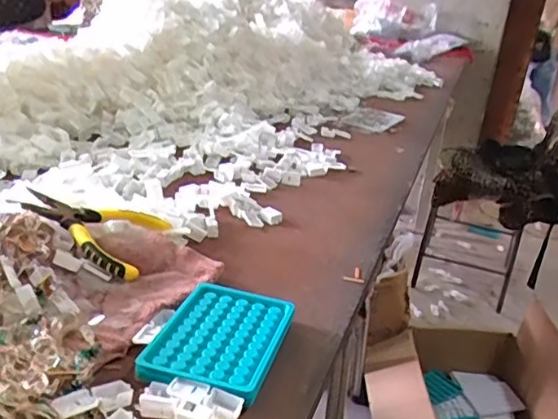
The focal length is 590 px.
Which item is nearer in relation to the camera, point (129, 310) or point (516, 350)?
point (129, 310)

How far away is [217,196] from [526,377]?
1031mm

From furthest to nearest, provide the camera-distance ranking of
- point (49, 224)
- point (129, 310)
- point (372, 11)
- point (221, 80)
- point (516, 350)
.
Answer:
point (372, 11) → point (516, 350) → point (221, 80) → point (49, 224) → point (129, 310)

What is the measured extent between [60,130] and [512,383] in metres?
1.212

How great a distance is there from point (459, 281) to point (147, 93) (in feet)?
4.486

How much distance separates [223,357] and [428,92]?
1.156 metres

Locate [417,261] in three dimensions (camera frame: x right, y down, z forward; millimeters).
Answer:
(479, 179, 2029)

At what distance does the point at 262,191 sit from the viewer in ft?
2.709

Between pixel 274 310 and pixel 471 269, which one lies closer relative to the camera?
pixel 274 310

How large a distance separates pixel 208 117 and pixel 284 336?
23.20 inches

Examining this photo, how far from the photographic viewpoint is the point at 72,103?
38.75 inches

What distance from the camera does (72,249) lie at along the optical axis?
1.951 ft

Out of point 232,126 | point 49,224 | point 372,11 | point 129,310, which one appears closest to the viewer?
point 129,310

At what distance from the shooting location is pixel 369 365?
1.462 m

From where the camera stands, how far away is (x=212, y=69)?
1.132 metres

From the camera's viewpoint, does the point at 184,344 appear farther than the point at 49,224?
No

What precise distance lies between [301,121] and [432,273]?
1100 millimetres

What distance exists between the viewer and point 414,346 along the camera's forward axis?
56.75 inches

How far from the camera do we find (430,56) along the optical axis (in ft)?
6.185

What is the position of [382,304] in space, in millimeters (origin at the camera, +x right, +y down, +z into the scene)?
(258, 237, 1466)

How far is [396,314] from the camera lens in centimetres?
149.3

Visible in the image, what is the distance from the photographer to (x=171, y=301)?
552 millimetres

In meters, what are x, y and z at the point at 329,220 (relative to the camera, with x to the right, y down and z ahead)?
(0.066, 0.014, 0.772)
